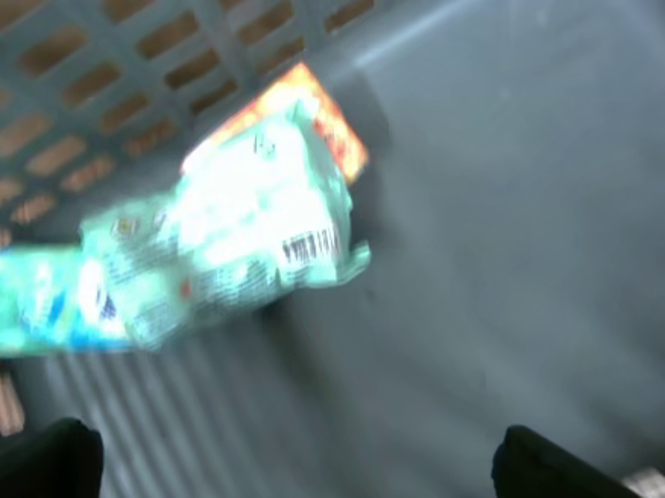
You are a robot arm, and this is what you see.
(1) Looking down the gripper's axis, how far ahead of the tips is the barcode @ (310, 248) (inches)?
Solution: 4.8 inches.
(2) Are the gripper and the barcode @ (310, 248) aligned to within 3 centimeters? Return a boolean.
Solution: True
